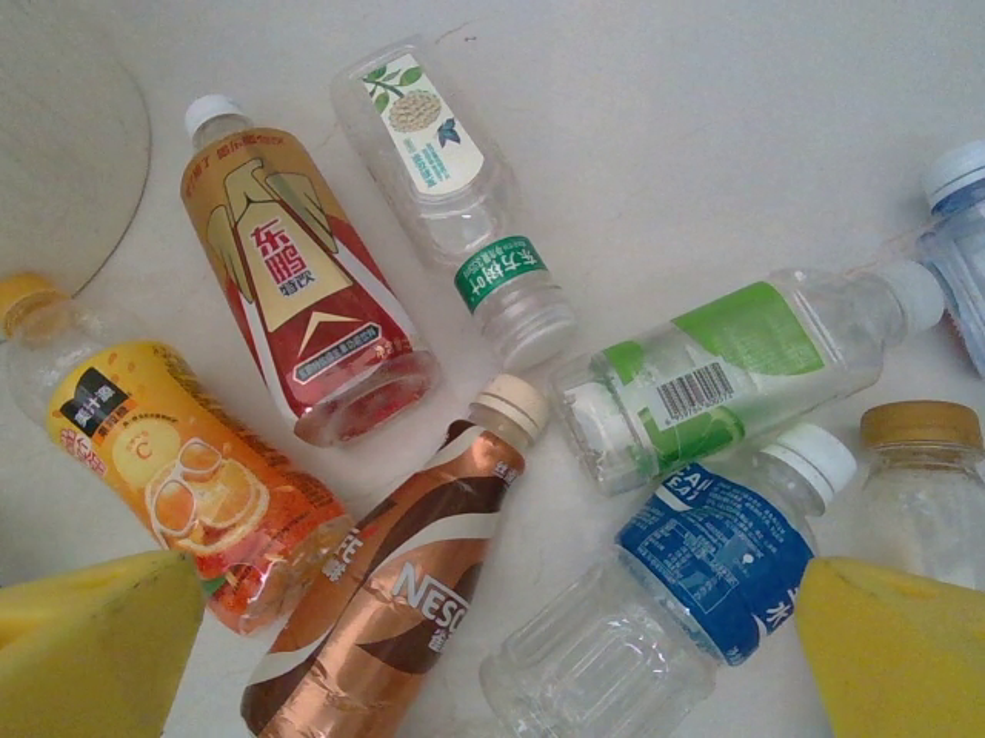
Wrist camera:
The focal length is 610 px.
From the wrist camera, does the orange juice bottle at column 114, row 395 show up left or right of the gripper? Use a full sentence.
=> To line up with the orange juice bottle at column 114, row 395, the gripper must shift left.
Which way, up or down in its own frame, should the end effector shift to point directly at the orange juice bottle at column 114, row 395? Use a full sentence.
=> To aim directly at the orange juice bottle at column 114, row 395, the end effector must shift, in its own frame, down.
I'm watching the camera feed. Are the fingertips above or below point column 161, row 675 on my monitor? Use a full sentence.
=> The fingertips appear above point column 161, row 675 in the image.
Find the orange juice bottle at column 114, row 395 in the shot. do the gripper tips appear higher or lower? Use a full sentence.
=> The gripper tips are lower in the shot.
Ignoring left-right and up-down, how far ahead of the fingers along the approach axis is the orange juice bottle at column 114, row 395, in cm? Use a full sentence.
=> Along the tool axis, the orange juice bottle at column 114, row 395 sits beyond the tool tip by 14.3 centimeters.
